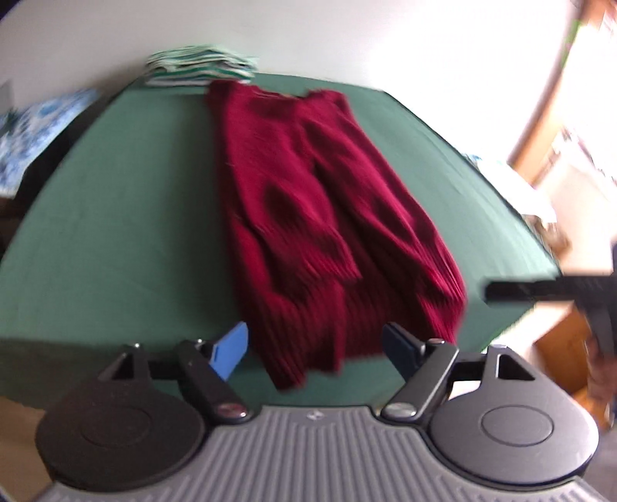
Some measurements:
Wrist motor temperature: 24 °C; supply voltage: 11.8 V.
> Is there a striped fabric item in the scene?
Yes, there is.
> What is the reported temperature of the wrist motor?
24 °C
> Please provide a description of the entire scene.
A dark red garment lies partly folded on a green surface, with a folded striped fabric item near the far edge. The black and grey parts of a gripper, with blue tips, occupy the foreground. A patterned blue and white fabric is visible at the left, and part of another dark device and a hand appear at the right.
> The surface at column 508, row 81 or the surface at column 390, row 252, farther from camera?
The surface at column 508, row 81.
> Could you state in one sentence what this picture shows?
The picture shows a two-fingered gripper with blue tips facing a dark red garment laid on a green surface.
